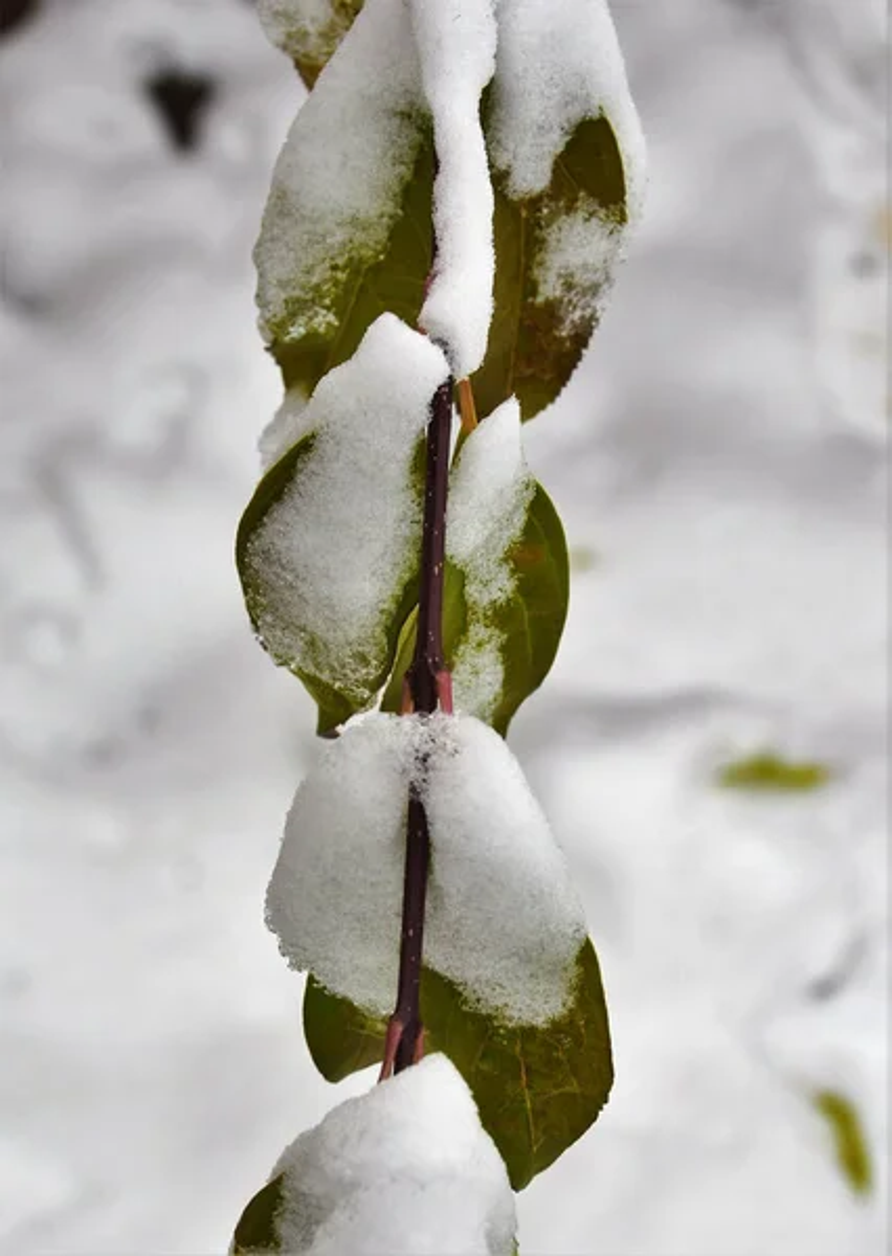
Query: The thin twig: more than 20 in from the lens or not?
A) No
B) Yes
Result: A
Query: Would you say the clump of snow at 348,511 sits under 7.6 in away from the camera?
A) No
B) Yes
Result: A
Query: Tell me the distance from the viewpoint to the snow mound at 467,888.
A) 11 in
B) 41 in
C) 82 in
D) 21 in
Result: A
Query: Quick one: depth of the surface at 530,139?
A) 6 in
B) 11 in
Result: B
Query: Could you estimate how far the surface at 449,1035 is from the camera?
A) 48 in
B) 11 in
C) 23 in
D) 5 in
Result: B
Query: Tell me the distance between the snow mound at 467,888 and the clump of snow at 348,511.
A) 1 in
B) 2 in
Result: B
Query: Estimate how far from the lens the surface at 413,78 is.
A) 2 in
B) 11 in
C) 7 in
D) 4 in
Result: B
